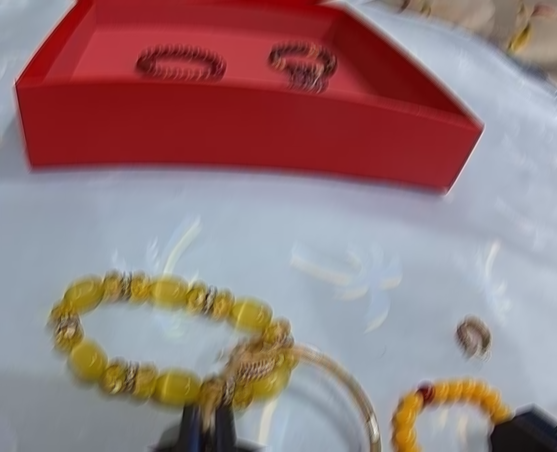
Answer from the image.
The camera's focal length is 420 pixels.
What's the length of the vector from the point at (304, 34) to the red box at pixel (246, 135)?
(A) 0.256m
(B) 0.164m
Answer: A
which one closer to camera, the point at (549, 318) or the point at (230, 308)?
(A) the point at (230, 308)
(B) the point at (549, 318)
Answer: A
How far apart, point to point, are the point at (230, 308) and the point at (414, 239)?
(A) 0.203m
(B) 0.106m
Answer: B
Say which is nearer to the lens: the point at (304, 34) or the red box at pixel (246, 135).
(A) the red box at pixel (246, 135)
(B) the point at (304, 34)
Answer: A
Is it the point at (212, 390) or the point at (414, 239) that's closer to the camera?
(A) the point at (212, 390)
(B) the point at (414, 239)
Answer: A
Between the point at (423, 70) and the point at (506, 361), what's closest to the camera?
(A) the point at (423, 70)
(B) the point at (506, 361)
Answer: B
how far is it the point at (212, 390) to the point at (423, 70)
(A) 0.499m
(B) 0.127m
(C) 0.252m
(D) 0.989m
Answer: C
